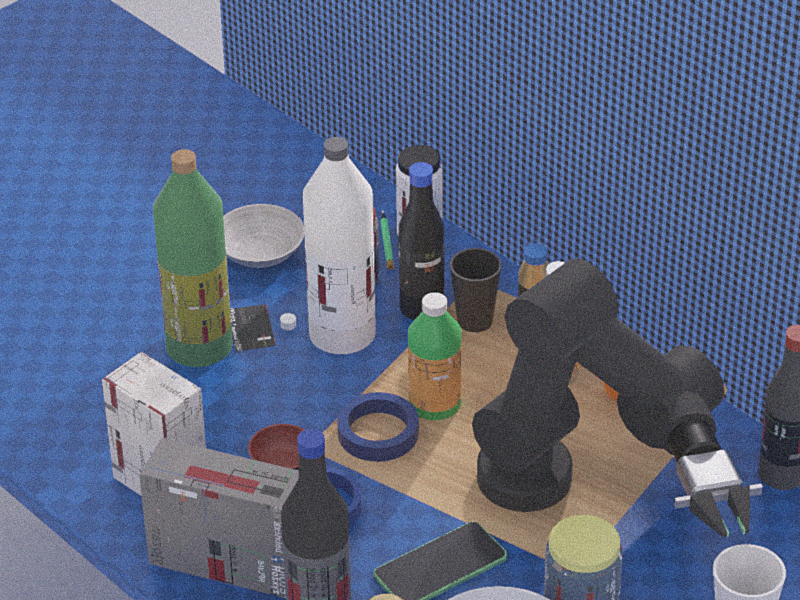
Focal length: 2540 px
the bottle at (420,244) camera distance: 3.3 m
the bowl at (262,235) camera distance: 3.5 m
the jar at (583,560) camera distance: 2.9 m
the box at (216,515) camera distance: 3.0 m
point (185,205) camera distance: 3.2 m
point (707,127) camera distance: 3.5 m
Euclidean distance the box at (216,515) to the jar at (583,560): 0.4 m
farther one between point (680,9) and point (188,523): point (680,9)
